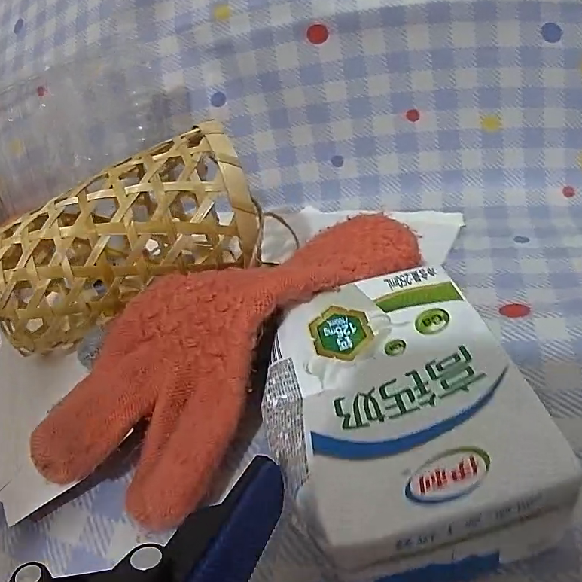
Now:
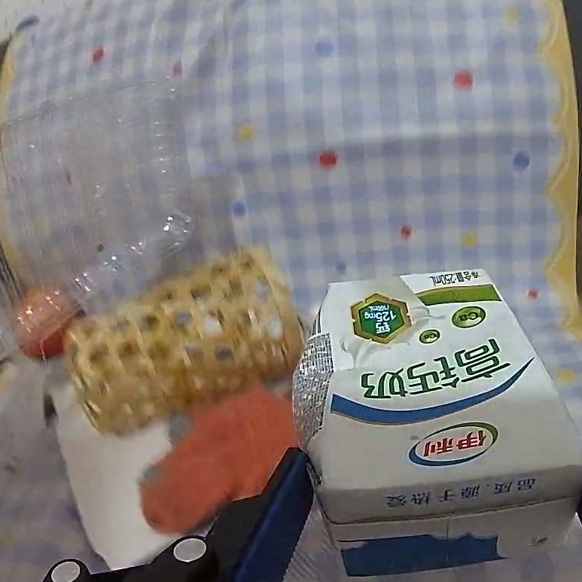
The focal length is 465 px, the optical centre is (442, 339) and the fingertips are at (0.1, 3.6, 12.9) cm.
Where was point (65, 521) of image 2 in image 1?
out of view
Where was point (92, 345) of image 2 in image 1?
[6, 250]
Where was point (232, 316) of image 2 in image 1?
[168, 200]
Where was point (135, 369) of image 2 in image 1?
[51, 275]
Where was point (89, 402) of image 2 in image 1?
[3, 318]
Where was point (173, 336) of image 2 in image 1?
[94, 230]
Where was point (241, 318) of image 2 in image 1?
[179, 202]
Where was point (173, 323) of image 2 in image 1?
[95, 215]
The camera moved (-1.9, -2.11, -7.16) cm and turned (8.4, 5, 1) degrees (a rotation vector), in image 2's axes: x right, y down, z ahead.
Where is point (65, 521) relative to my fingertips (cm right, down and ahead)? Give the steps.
Match in image 1: out of view, so can't triangulate
Depth by eye ~ 17.0 cm
Right of the camera ~ -19.9 cm
Down from the camera ~ 9.6 cm
From the fingertips = (right, down, depth) - fingertips = (-19.9, 9.6, 17.0) - (0.1, 3.6, 12.9) = (-20.0, 6.0, 4.1) cm
Between the fingers? no
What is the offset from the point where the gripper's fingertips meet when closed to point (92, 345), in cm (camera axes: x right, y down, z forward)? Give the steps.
Match in image 1: (6, 250)
Lens distortion: too large to triangulate
Depth by eye ~ 19.3 cm
Right of the camera ~ -18.4 cm
Down from the camera ~ 0.3 cm
From the fingertips = (right, down, depth) - fingertips = (-18.4, 0.3, 19.3) - (0.1, 3.6, 12.9) = (-18.5, -3.3, 6.4) cm
Between the fingers? no
